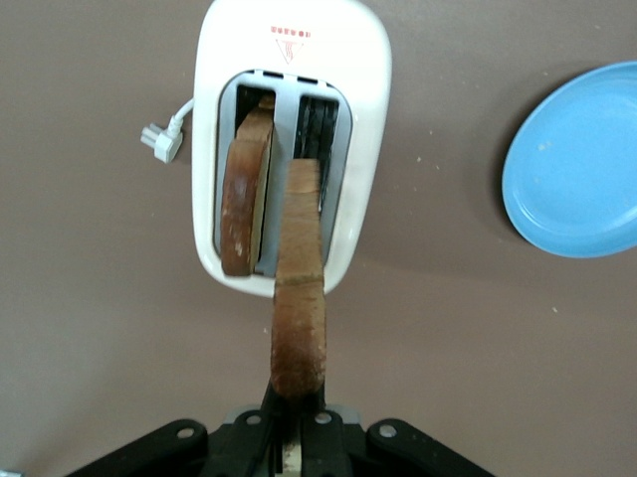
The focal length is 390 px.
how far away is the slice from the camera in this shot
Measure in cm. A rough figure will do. 13 cm
